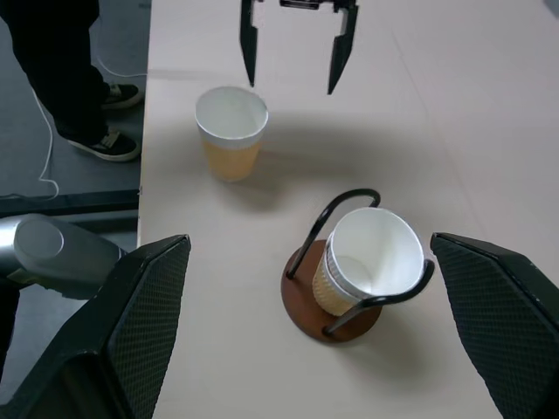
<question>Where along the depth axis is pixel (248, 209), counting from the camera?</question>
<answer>38.5 centimeters</answer>
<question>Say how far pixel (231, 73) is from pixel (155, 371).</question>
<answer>46.8 centimeters</answer>
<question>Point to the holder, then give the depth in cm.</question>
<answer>(302, 305), 33.1 centimeters</answer>
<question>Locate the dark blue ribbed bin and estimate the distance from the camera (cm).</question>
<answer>This image doesn't seem to have a dark blue ribbed bin in it.</answer>
